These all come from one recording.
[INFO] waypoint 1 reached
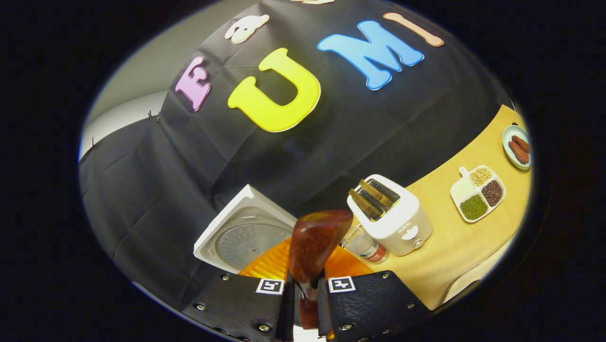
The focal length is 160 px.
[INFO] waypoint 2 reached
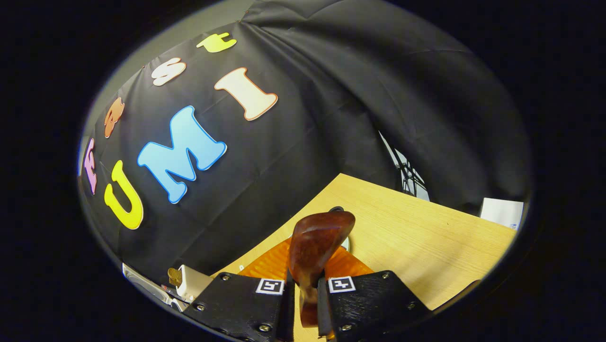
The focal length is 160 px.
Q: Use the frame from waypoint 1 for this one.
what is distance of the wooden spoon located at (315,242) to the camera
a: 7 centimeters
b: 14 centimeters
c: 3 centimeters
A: a
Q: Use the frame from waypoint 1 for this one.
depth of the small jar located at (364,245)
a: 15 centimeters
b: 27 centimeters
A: b
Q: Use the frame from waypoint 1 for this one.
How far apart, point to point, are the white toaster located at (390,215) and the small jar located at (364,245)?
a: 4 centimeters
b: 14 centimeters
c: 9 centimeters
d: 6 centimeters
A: c
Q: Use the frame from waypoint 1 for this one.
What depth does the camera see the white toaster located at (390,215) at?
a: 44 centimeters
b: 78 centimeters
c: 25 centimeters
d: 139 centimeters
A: c
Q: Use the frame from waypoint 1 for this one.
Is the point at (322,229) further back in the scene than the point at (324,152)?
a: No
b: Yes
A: a
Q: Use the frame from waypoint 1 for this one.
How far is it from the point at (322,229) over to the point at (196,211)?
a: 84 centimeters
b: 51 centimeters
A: a
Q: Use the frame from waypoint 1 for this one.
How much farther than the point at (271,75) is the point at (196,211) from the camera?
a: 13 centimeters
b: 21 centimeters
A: b
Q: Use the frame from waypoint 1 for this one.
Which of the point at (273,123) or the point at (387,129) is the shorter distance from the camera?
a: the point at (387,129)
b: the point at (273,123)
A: a
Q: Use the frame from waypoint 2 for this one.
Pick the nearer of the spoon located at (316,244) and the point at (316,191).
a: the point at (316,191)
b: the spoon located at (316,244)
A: b
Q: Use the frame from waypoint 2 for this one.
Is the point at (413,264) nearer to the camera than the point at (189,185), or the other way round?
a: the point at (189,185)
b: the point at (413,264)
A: b
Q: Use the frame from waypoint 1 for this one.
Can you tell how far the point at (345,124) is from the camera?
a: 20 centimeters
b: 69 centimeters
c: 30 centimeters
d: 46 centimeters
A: d
